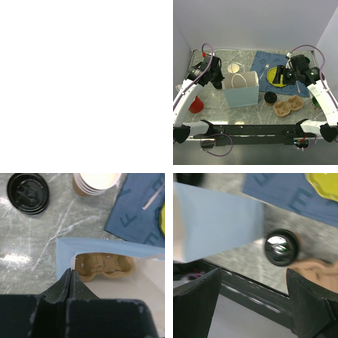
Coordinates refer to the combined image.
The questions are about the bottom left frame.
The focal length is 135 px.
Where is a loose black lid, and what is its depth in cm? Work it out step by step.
Pixel: (28, 191)
Edges: (7, 193), (49, 193)
Span in the image = 49 − 7 = 42 px
Real span ≈ 8.8 cm
Depth = focal length × real span ÷ span in the image = 135 × 8.8 ÷ 42 = 28.3 cm
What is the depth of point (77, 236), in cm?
39.8
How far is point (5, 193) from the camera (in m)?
0.333
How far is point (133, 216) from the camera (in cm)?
41.6
